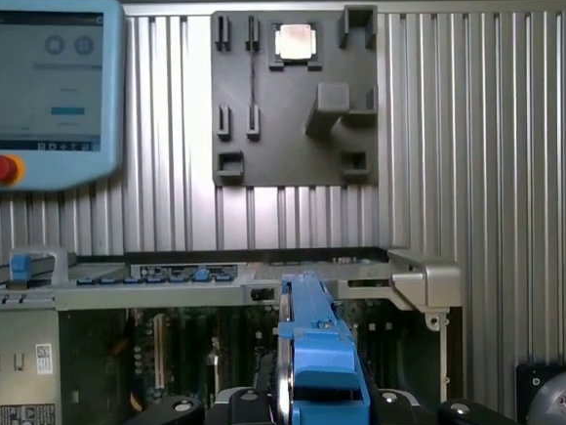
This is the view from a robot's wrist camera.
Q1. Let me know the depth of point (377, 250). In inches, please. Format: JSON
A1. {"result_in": 18.5}

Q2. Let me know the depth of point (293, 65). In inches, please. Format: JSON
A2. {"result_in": 18.9}

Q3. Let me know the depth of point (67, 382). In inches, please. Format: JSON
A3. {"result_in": 12.9}

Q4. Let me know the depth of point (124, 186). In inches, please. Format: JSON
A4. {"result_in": 19.0}

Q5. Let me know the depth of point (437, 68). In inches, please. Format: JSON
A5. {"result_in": 19.4}

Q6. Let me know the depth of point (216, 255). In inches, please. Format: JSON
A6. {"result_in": 18.4}

